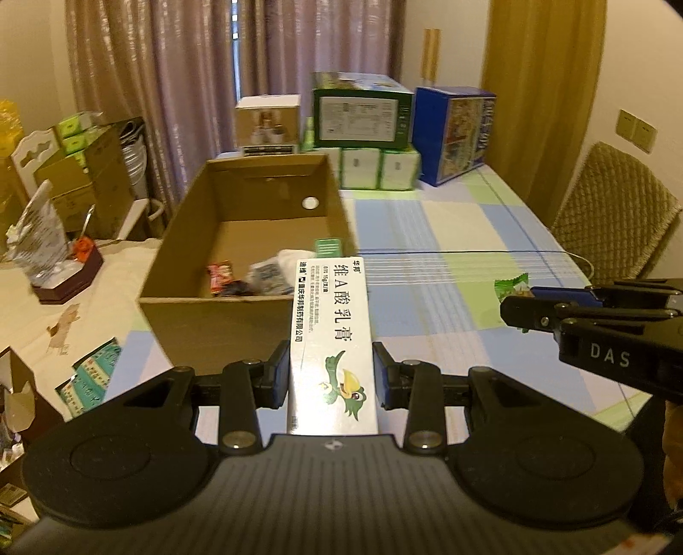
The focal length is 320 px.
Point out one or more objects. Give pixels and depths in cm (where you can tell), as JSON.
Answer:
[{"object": "cardboard box", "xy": [252, 265]}, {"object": "long ointment carton", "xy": [331, 341], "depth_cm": 14.5}]

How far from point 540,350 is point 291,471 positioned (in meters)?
0.450

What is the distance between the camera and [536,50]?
0.643 meters

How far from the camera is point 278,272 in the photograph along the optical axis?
0.423m

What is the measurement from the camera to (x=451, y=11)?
77.2cm

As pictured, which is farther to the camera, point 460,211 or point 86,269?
point 86,269

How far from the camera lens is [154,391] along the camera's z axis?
0.257ft

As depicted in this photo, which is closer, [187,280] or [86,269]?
[187,280]

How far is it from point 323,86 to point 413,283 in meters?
0.419

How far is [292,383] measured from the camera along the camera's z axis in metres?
0.131

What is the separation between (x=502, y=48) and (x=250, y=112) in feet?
2.390

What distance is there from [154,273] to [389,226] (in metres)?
0.426

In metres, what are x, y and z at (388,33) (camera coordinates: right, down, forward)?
(0.271, -1.177, 1.246)

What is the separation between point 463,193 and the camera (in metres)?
0.709

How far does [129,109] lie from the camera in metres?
1.347

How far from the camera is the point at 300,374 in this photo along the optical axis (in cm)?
13.4

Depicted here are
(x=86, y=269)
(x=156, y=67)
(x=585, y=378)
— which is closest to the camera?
(x=585, y=378)

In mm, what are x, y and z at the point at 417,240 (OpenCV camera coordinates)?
(153, -56, 565)
